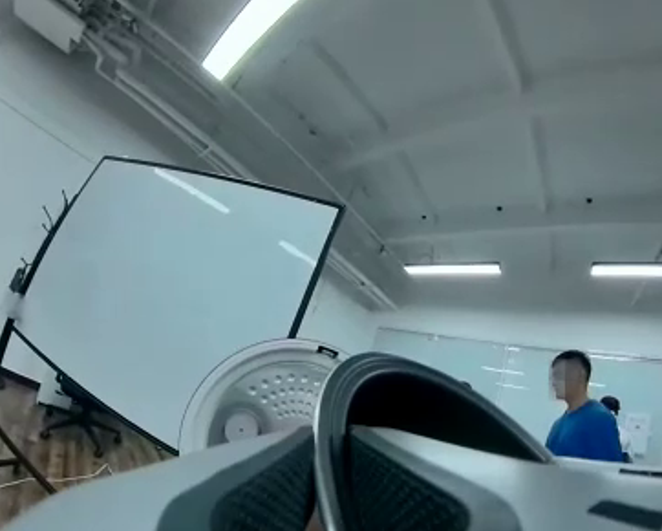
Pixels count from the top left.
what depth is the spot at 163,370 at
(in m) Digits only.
0.693
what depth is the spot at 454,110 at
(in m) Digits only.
2.393
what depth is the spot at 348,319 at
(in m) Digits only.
4.539
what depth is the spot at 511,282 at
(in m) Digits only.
3.721
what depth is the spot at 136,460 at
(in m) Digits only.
1.512
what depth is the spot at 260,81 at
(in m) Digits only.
2.733
